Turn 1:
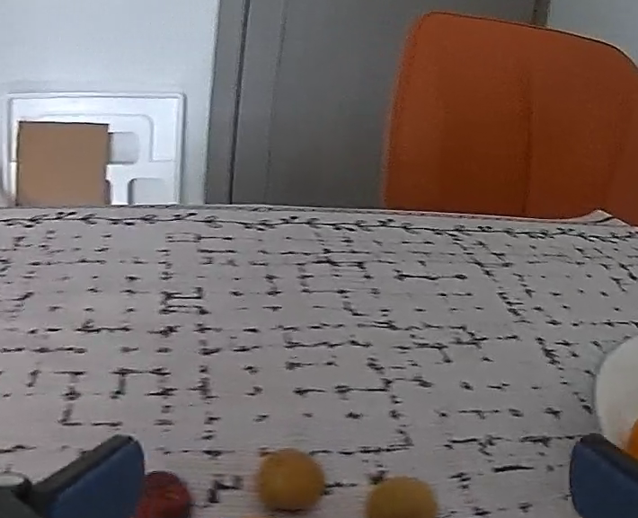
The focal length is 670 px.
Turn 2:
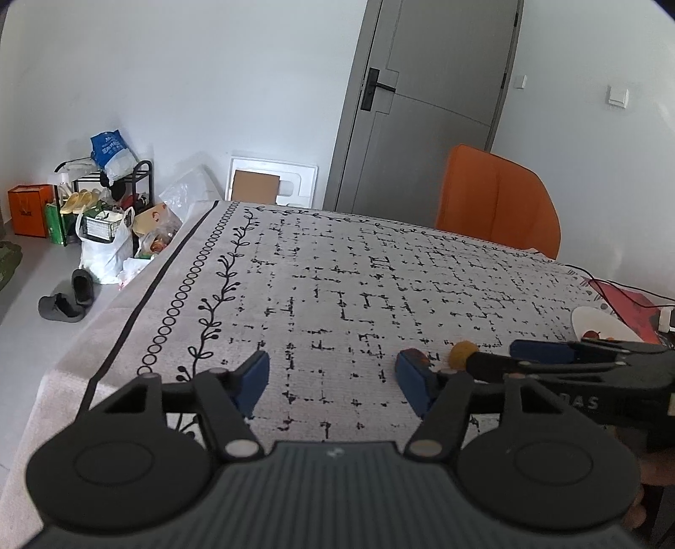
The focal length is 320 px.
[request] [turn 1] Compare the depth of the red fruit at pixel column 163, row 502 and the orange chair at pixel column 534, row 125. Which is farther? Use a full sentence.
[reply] Checking the red fruit at pixel column 163, row 502 against the orange chair at pixel column 534, row 125, the farther from the camera turns out to be the orange chair.
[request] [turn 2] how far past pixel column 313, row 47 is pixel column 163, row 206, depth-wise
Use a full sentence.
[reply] The distance from the camera to pixel column 163, row 206 exceeds that to pixel column 313, row 47 by 192 mm.
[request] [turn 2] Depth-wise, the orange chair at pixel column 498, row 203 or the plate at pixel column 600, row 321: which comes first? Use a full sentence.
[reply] Of the orange chair at pixel column 498, row 203 and the plate at pixel column 600, row 321, the one in front from the camera's view is the plate.
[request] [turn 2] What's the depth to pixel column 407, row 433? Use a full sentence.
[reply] Pixel column 407, row 433 has a depth from the camera of 182 mm.
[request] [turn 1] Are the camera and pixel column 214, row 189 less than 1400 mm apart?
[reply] No
